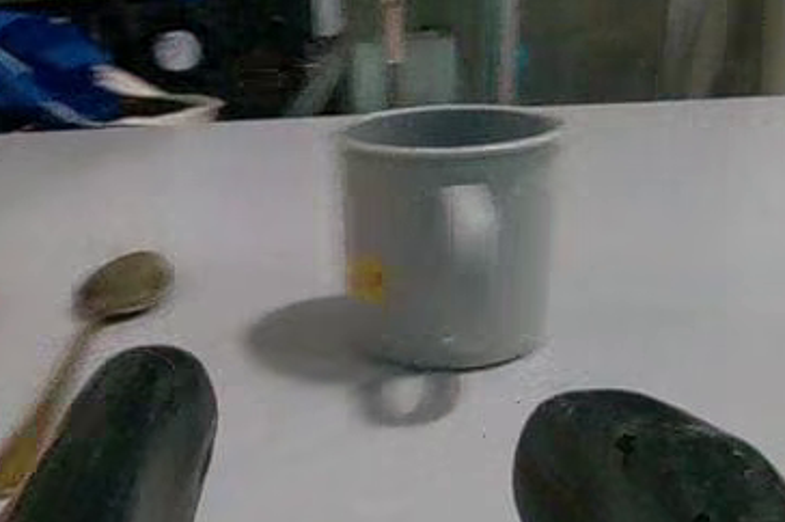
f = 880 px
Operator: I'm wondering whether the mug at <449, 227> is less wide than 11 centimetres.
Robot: Yes.
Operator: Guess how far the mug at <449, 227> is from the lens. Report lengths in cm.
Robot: 28.1 centimetres.
